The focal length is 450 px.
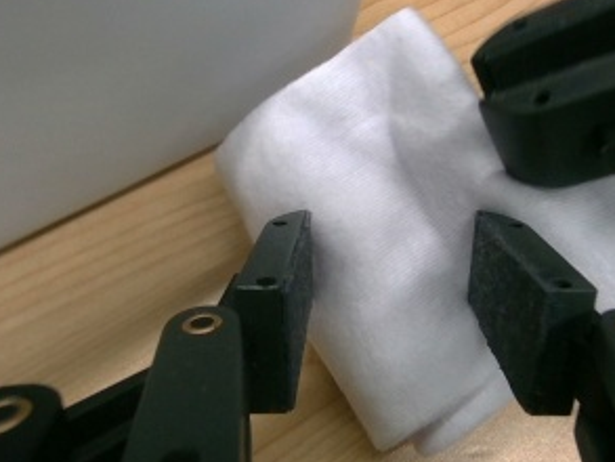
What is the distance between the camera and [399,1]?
198 millimetres

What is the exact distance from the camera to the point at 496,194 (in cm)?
9.7

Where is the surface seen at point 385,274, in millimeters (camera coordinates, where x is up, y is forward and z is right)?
(-10, 100, 18)

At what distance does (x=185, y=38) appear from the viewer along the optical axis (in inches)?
4.15

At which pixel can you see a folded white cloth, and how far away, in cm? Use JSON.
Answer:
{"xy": [450, 232], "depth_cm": 10.1}

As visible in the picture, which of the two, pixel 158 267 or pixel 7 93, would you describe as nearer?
pixel 7 93

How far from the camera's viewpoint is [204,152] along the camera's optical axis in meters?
0.153

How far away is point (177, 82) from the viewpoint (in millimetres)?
116

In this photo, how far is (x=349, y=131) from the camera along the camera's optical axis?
0.112 metres

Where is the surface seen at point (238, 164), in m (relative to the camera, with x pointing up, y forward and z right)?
(0.016, 0.114, -0.017)

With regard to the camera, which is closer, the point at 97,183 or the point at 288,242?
the point at 288,242

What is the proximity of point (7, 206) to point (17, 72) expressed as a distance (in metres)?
0.041

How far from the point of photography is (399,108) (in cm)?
11.5

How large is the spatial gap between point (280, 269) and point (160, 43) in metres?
0.062

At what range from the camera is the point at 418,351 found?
0.094 metres

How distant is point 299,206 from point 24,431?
0.213 feet

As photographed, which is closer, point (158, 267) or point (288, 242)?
point (288, 242)

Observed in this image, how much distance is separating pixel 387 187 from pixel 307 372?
0.178 ft
